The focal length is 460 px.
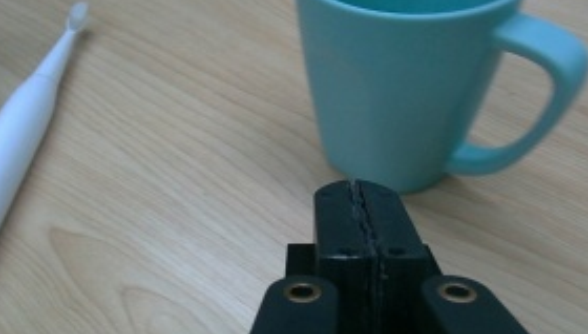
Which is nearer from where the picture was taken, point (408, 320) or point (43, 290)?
point (408, 320)

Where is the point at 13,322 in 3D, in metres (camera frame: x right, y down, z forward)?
(-0.120, 0.067, 0.197)

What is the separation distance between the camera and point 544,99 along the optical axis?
0.26 m

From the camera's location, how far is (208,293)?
19.7 centimetres

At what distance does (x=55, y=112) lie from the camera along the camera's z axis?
0.946ft

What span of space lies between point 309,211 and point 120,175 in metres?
0.10

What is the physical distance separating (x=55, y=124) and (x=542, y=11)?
0.33 metres

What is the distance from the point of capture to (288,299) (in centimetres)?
6.8

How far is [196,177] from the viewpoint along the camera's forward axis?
0.24 metres

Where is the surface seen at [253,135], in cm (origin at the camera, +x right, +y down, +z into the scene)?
(-2.3, -1.7, 25.9)

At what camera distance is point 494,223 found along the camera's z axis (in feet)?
0.67

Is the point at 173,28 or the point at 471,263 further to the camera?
the point at 173,28

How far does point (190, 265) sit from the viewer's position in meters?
0.21

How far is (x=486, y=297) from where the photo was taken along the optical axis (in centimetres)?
6.7

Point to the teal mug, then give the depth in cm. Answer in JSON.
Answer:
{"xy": [416, 53], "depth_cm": 15.3}

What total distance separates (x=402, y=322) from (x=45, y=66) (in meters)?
0.29

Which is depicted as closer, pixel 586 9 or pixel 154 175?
pixel 154 175

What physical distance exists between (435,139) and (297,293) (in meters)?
0.14
